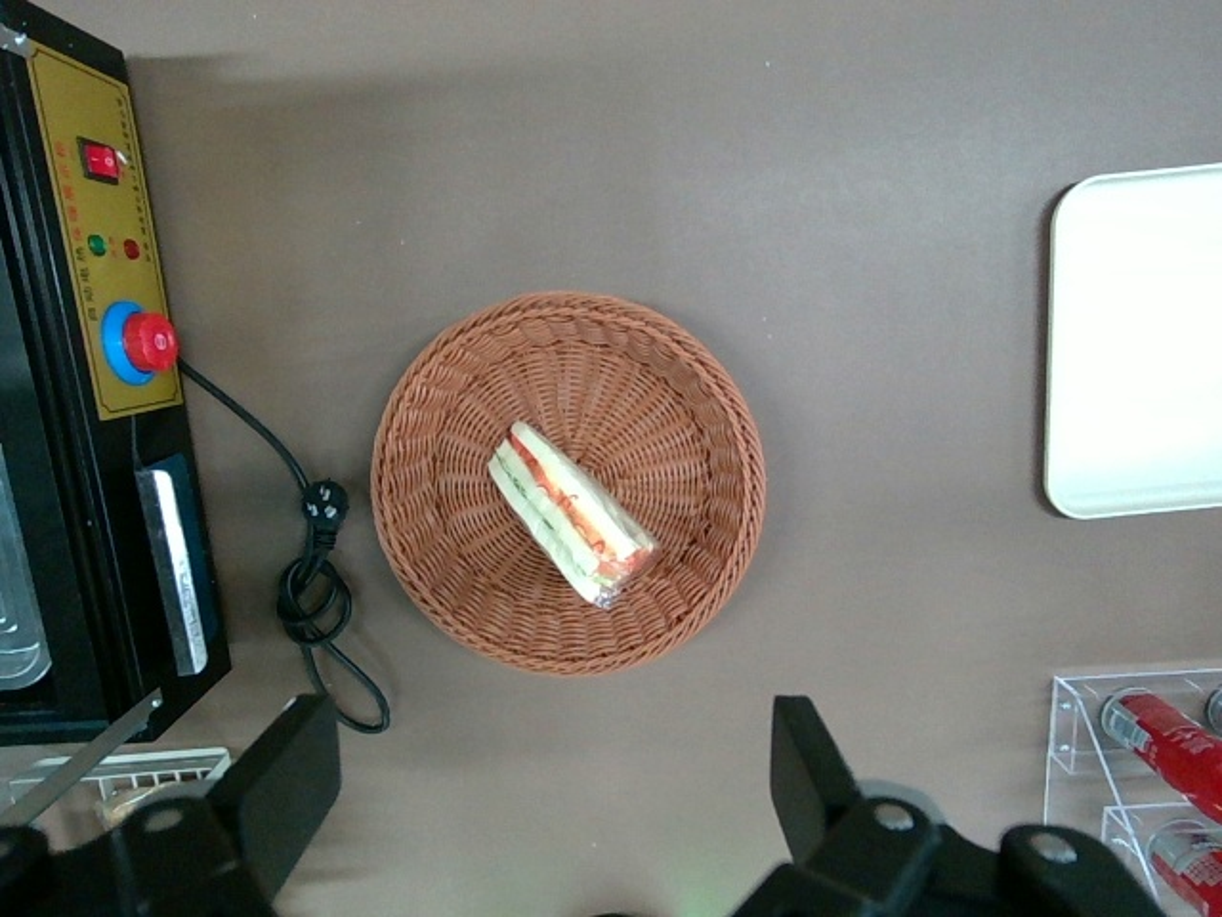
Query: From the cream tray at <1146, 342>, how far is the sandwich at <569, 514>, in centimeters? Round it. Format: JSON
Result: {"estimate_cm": 47}
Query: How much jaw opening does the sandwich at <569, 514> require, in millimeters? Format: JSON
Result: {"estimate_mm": 60}
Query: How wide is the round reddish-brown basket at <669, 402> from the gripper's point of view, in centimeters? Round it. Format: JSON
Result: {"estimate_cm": 29}
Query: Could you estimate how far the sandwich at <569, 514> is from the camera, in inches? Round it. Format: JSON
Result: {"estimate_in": 20}
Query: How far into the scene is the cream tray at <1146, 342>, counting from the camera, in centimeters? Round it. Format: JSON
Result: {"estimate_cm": 58}
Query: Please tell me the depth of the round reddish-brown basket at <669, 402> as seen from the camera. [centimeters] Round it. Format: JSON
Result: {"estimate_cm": 57}
